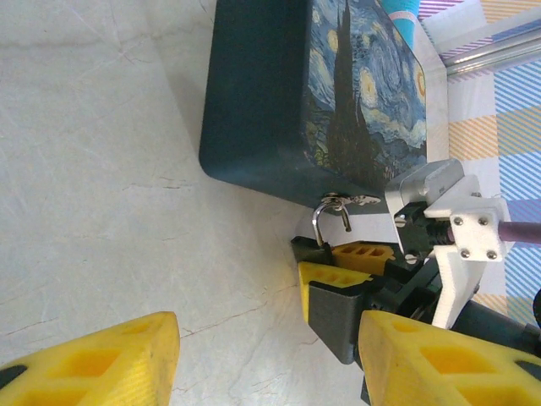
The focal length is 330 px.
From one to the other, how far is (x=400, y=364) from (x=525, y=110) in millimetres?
757

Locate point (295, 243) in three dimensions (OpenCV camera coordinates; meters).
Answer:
(0.022, 0.029, 0.248)

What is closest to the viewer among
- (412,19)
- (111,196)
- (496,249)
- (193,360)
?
(496,249)

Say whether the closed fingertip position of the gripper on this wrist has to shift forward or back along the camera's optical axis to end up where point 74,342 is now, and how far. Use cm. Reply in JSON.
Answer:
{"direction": "back", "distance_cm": 2.2}

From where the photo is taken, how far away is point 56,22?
0.140 m

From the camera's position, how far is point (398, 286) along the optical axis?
18.4 cm

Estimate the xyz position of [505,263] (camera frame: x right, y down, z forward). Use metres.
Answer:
(0.444, 0.110, 0.607)

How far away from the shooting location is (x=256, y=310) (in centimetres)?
22.0

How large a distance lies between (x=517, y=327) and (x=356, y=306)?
0.256 feet

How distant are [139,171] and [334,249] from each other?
0.489 feet

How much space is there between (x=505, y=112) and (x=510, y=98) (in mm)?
29

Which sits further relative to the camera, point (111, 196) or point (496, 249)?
point (111, 196)

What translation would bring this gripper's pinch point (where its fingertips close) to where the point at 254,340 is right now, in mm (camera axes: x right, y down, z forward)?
(-8, 54, 125)

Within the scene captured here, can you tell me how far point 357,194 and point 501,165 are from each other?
60.1 centimetres

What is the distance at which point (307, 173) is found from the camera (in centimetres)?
16.0

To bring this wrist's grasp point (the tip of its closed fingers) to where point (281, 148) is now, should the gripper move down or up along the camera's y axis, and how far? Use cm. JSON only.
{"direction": "up", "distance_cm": 6.0}

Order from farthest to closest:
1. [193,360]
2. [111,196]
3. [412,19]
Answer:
[412,19] → [193,360] → [111,196]

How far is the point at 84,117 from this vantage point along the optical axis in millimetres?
146

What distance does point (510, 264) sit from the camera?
1.976 feet

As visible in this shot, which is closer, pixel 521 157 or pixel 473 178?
pixel 473 178

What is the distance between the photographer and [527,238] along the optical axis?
0.421 feet

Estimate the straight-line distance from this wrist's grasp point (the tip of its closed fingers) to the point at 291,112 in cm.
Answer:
9.2

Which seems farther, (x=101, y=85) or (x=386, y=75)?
(x=386, y=75)

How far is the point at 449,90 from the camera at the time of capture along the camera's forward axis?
0.719 m

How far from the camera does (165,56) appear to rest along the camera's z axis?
0.179 meters

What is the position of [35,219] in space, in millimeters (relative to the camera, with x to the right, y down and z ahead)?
(-91, 6, 130)

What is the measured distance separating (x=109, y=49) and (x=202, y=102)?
5.6cm
